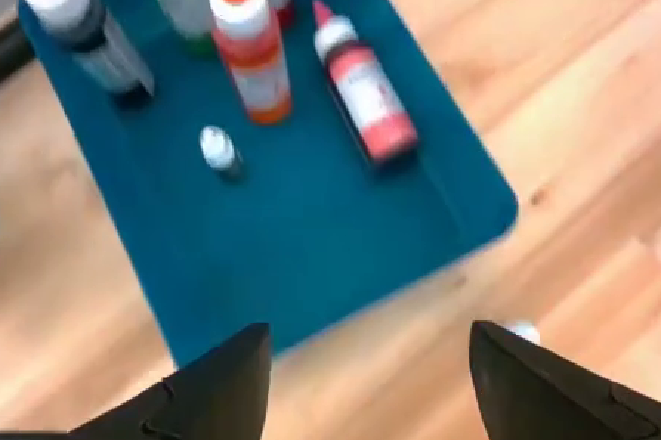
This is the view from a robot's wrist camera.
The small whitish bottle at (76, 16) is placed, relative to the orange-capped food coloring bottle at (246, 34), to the left in this shot.
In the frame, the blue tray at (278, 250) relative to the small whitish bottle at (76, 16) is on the right.
